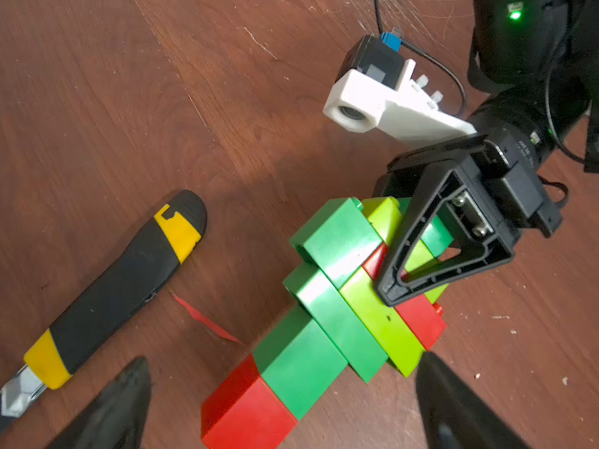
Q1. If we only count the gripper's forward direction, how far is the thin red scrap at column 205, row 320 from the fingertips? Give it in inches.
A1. 4.3 inches.

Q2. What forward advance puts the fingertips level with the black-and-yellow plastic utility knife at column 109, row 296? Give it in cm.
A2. 10.0 centimetres.

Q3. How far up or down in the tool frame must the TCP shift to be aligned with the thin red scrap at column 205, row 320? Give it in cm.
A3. 10.9 centimetres down.

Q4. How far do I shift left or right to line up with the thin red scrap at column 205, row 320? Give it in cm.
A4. 6.0 centimetres left.

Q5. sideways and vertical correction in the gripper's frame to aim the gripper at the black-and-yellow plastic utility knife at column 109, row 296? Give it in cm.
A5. 11.8 centimetres left; 7.7 centimetres down.

